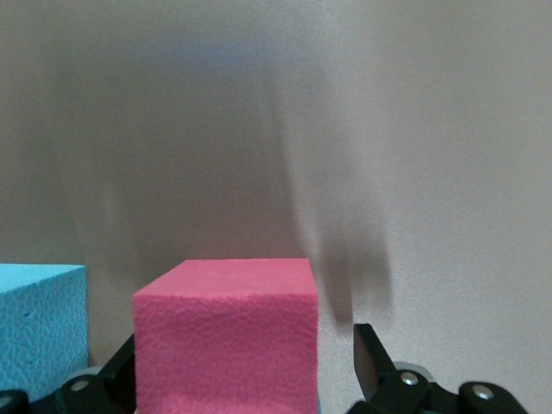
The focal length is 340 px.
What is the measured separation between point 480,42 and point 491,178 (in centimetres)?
6.4

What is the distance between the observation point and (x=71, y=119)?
0.543 feet

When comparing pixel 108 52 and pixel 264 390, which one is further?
pixel 108 52

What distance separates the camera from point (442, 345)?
0.532 ft

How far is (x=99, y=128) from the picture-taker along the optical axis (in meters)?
0.165

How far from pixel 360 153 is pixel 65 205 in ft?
0.491

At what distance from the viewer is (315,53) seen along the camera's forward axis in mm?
158

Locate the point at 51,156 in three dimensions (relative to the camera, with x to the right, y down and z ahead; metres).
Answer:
(-0.115, -0.026, 0.167)

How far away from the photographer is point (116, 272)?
0.168 metres

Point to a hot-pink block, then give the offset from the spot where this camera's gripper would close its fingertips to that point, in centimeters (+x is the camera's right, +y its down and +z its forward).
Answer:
(226, 336), offset (-0.5, -2.1, -6.3)

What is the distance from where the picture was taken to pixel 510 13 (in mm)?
153

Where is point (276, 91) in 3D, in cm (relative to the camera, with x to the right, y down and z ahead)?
(-0.1, -5.6, 16.0)

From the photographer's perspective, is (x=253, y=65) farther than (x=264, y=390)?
Yes

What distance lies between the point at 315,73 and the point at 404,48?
4.4cm

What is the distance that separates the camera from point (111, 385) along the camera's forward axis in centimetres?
11.1

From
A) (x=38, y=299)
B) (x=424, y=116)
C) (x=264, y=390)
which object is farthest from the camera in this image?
(x=424, y=116)

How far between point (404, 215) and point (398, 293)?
0.038 metres

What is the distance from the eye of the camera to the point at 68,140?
16.6 centimetres
